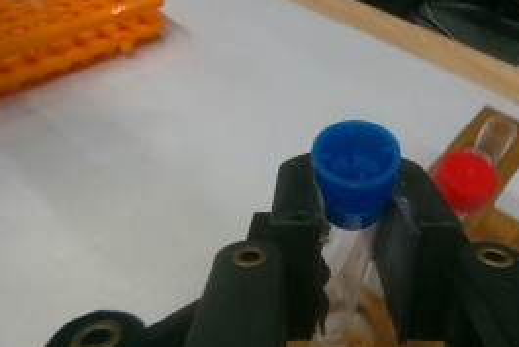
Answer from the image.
Input: Looking at the blue cap seen at (355, 151), how wide is it?
Options: 0.146 m | 0.032 m | 0.015 m | 0.069 m
Output: 0.015 m
Input: For the log: distance between the red cap seen at (465, 181) and the blue cap seen at (355, 151)?
Options: 0.031 m | 0.046 m | 0.104 m | 0.069 m
Output: 0.069 m
Input: what length is the blue cap seen at (355, 151)
Output: 0.022 m
Input: Distance of the red cap seen at (465, 181) from the lens?
Options: 0.144 m | 0.072 m
Output: 0.144 m
